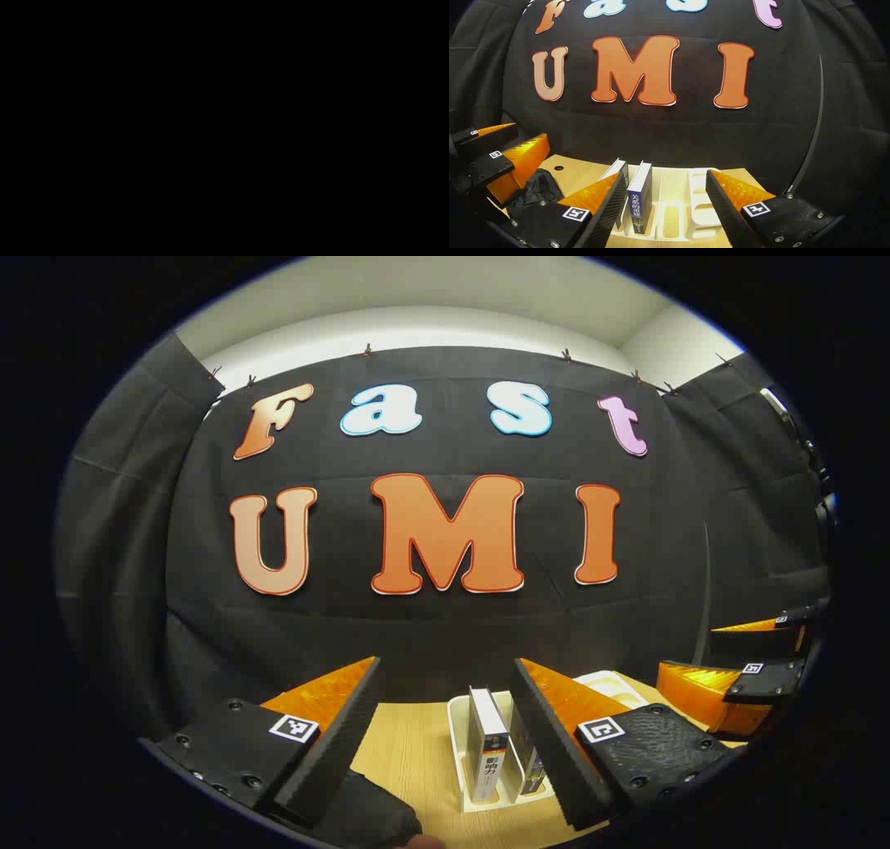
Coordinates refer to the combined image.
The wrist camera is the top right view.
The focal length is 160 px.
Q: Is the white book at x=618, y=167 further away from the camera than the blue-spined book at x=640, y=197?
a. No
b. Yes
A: b. Yes
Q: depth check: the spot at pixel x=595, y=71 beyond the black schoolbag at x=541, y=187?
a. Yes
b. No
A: a. Yes
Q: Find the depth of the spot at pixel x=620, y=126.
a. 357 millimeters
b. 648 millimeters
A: b. 648 millimeters
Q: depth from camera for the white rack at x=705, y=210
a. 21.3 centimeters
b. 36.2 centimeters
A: b. 36.2 centimeters
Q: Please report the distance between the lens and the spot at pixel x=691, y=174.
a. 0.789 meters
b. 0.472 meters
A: b. 0.472 meters
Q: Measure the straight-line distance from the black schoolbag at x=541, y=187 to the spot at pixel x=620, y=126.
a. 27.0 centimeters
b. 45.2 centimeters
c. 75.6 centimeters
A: b. 45.2 centimeters
